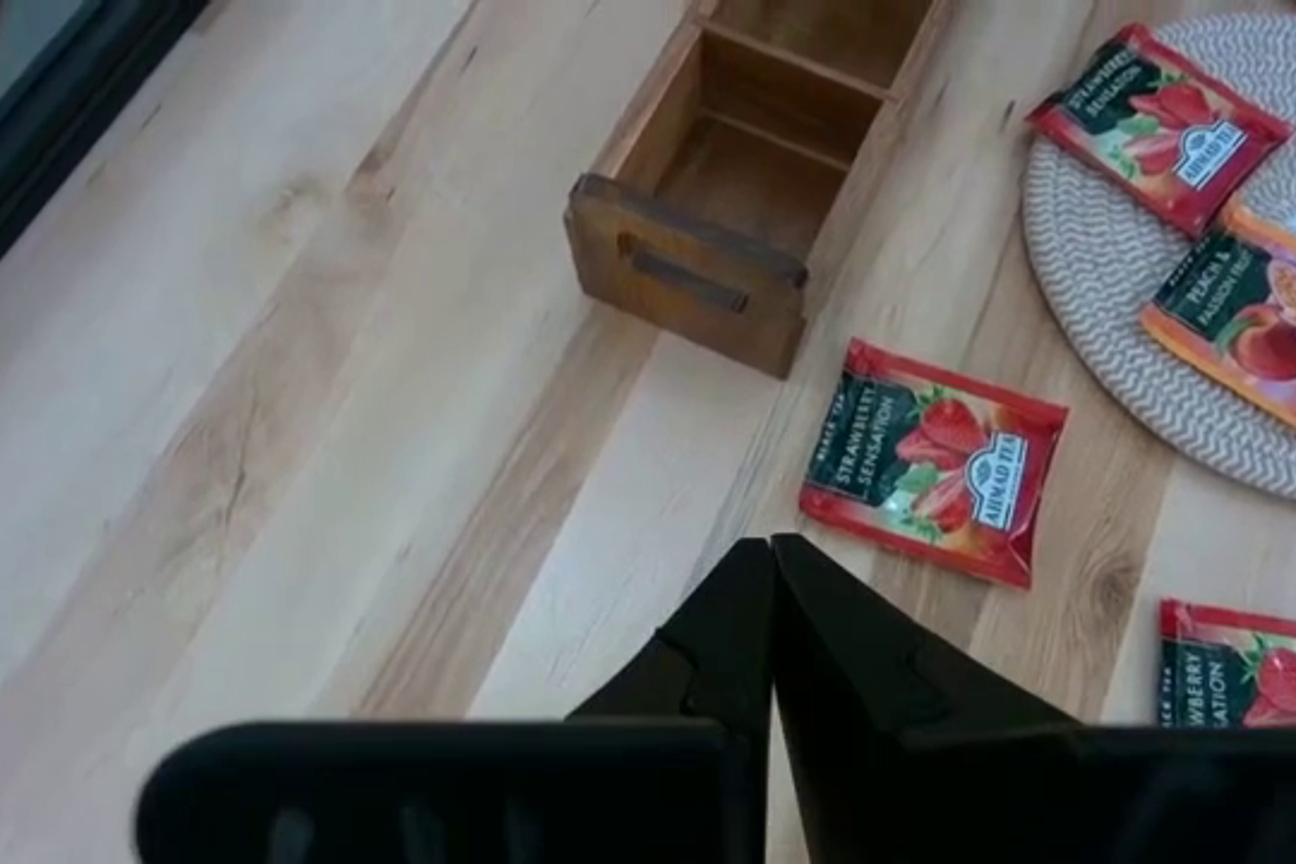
From where this photo was taken, how far away is the strawberry sachet seen at x=930, y=459 (meters)? Reply in plain English.
Answer:
Somewhere near 0.250 meters.
What gripper opening do I need for the strawberry sachet seen at x=930, y=459 (meters)? Reply in plain English.
Answer:
Around 0.073 meters, I'd say.
